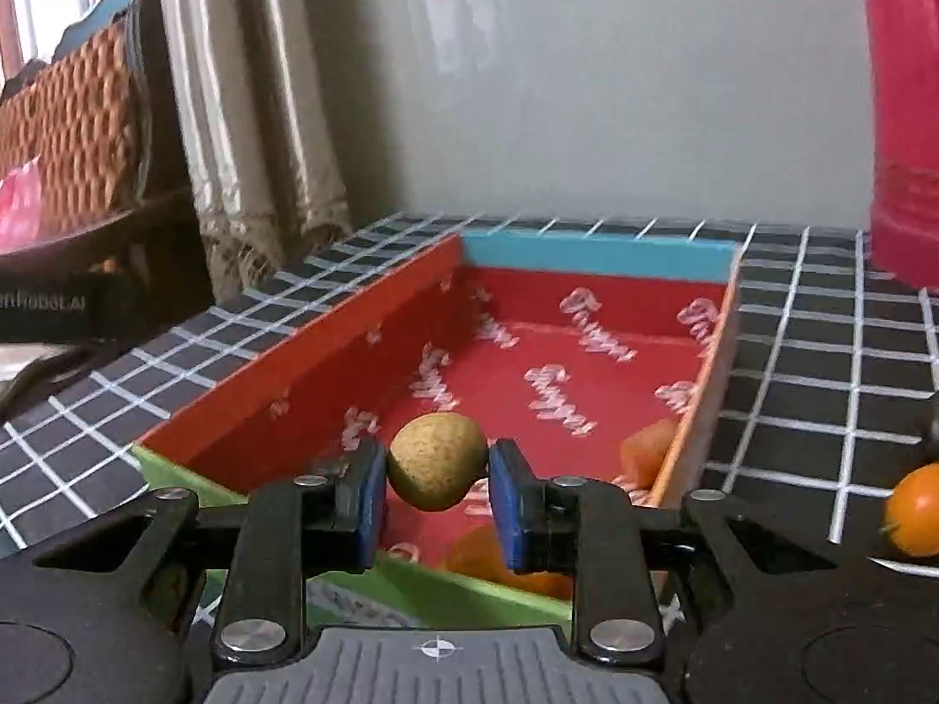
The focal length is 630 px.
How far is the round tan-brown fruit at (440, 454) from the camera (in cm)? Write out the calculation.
Actual span ≈ 2.3 cm
Opposite edges: (399, 496), (474, 421)
Span in pixels = sqrt((474 - 399)^2 + (496 - 421)^2) = 106 px
Distance = focal length * actual span / span in pixels = 630 * 2.3 / 106 = 13.7 cm
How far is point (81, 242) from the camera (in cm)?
63.5
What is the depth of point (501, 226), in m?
0.59
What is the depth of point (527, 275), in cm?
35.5
